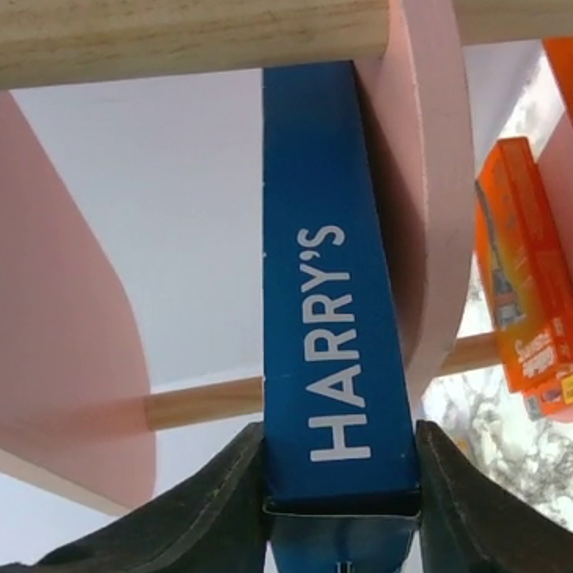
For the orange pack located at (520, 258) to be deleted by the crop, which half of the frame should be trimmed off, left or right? Right.
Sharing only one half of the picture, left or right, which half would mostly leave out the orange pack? Left.
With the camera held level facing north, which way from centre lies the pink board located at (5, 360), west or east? West.
